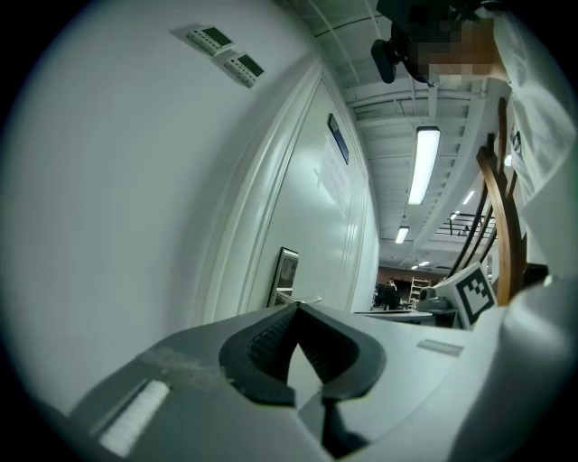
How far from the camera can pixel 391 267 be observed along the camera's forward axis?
169.12 inches

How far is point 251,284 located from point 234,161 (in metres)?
0.24

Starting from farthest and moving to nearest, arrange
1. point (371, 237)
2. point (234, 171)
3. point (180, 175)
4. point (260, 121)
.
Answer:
point (371, 237) > point (260, 121) > point (234, 171) > point (180, 175)

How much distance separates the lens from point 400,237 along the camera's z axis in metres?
2.42

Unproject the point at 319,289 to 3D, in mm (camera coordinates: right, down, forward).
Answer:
(119, 236, 534)

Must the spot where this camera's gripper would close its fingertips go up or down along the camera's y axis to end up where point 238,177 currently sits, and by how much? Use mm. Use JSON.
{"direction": "up", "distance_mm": 149}

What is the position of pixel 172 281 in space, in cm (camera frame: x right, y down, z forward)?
(-17.0, 7.1, 15.5)

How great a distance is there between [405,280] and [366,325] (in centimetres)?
581.3

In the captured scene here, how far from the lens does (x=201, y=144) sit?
0.17 metres

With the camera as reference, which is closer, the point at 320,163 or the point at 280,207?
the point at 280,207

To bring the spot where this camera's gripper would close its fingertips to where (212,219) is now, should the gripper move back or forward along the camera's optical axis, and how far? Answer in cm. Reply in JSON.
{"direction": "forward", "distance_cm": 9.2}

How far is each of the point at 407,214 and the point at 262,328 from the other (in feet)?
9.78

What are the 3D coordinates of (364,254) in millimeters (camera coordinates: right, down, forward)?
(795, 244, 1355)

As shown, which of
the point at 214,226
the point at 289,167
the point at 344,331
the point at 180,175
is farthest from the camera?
the point at 289,167

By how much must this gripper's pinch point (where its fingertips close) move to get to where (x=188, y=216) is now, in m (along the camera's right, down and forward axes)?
(-0.158, -0.077, 0.062)

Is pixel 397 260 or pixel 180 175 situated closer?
pixel 180 175

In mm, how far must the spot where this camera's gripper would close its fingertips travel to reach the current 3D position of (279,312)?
27

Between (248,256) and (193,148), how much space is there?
210 mm

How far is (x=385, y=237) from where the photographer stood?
332.4 cm

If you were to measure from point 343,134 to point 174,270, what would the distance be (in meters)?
0.95

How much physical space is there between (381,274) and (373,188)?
405.8 centimetres

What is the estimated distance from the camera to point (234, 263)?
22.0 centimetres

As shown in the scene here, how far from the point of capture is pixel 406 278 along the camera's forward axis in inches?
152.84

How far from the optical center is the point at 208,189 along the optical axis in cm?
19.2

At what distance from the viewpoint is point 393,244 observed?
11.436ft

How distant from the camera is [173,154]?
0.14m

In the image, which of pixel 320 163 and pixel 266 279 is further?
pixel 320 163
